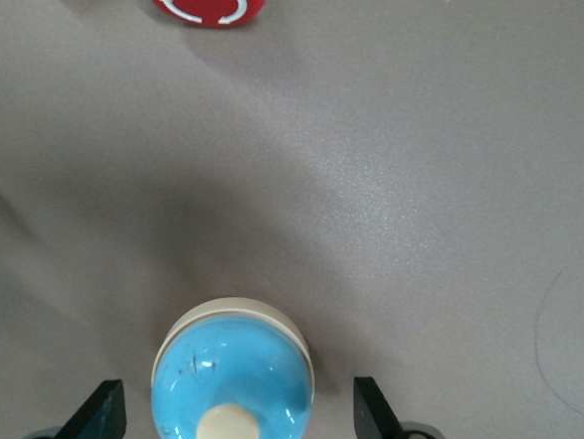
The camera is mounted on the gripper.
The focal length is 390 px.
Query: Up-down offset from the TCP line to the red-capped push button at (207, 17), per the wrist camera?
Result: Up: 14 cm
Query: What lateral offset separates the red-capped push button at (207, 17) from the gripper's fingertips?
Result: Left: 1 cm
